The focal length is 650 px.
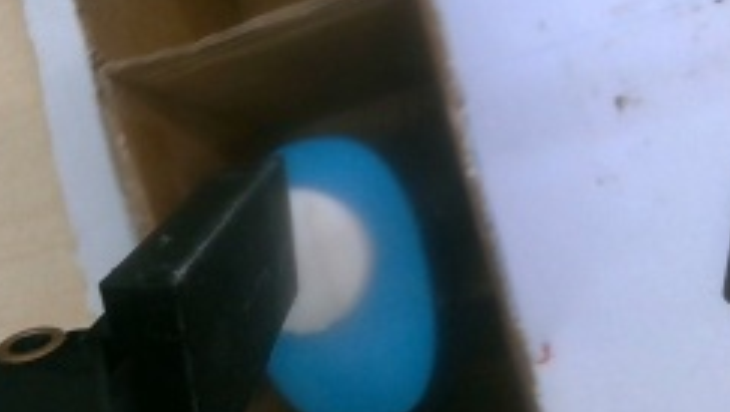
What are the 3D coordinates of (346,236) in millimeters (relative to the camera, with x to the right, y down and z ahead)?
(-4, 7, 167)

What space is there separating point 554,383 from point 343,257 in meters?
0.201

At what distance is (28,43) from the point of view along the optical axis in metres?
0.402

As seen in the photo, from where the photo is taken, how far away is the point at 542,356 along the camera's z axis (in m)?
0.324

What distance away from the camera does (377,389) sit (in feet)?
0.592

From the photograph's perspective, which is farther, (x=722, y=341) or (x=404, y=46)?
(x=722, y=341)

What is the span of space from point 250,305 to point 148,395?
20mm

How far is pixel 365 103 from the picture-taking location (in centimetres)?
31.9

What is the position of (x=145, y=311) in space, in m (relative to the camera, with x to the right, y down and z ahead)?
(-0.023, 0.011, 0.074)

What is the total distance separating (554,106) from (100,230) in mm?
256

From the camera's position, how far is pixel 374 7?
197mm

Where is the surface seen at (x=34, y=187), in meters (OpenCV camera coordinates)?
(-0.187, -0.011, 0.398)

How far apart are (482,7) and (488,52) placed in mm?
25

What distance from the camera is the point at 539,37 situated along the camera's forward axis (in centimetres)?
33.3

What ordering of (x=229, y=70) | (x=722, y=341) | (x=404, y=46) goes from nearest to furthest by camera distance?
1. (x=229, y=70)
2. (x=404, y=46)
3. (x=722, y=341)

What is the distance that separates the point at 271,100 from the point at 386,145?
3.08 inches

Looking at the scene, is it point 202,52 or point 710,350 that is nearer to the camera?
point 202,52

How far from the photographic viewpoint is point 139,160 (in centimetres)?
19.9

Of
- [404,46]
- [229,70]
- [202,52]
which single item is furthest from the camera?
[404,46]

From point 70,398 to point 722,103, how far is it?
333mm

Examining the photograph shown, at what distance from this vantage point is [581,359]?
1.053 ft

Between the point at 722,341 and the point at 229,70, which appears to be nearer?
the point at 229,70

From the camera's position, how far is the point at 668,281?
1.032ft
